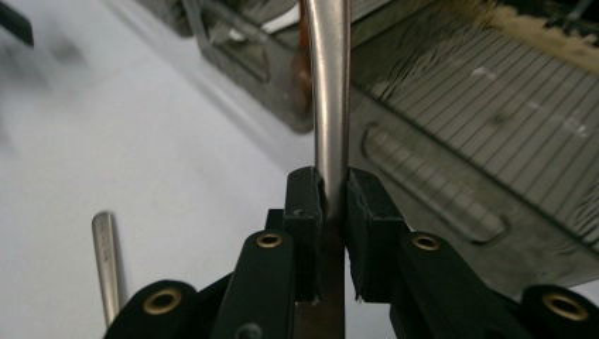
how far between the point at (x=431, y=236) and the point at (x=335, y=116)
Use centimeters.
I get 3.9 cm.

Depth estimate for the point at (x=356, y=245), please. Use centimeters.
Estimated at 7.9 cm.

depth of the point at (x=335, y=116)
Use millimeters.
The point at (x=335, y=116) sits about 84 mm away.

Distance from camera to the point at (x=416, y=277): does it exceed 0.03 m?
yes

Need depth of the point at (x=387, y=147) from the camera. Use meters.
It's 0.183 m away.

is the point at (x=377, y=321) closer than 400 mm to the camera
yes

